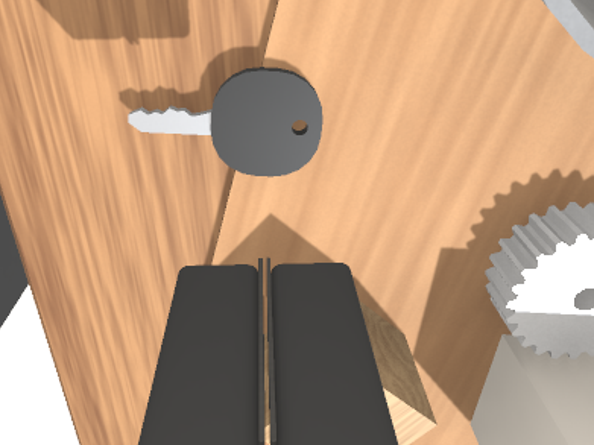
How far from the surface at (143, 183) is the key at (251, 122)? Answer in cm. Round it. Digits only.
4
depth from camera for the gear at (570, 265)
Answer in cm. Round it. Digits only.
14
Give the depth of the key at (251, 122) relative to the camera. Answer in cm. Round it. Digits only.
12
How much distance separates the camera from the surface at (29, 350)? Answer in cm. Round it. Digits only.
117
